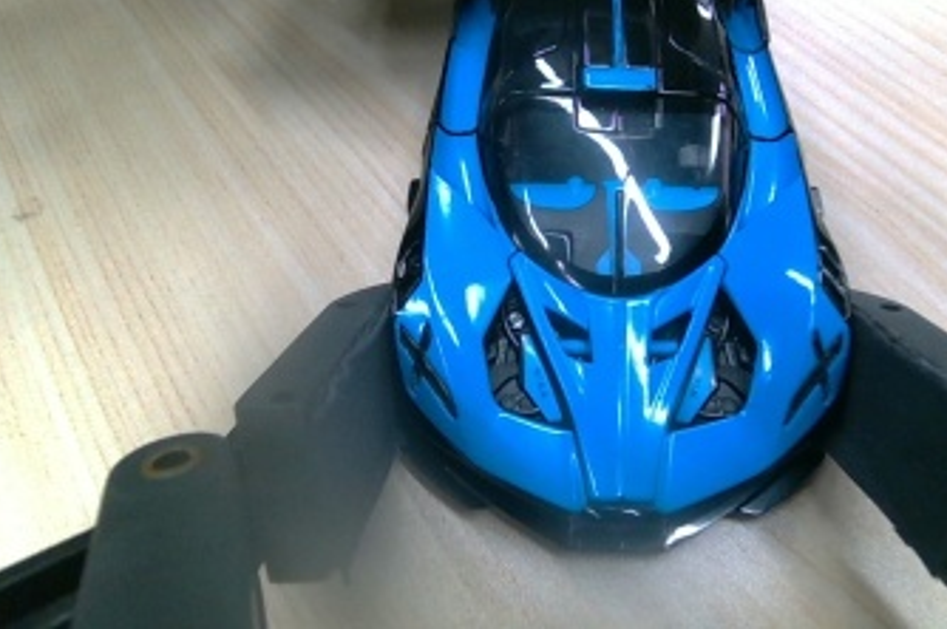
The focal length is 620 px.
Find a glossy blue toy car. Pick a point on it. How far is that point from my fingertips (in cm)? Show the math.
Where the fingertips would meet: pixel (603, 324), depth: about 11.2 cm
Glossy blue toy car: pixel (619, 290), depth: about 7.7 cm
Forward = object depth - fingertip depth = 7.7 - 11.2 = -3.5 cm
Right of the fingertips: about -0.1 cm
Down from the fingertips: about -0.6 cm
Distance = sqrt(forward^2 + right^2 + down^2) = sqrt((-3.5)^2 + (-0.1)^2 + (-0.6)^2) = 3.6 cm
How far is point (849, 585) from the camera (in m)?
0.092
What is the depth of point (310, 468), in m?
0.062
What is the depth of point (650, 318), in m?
0.076
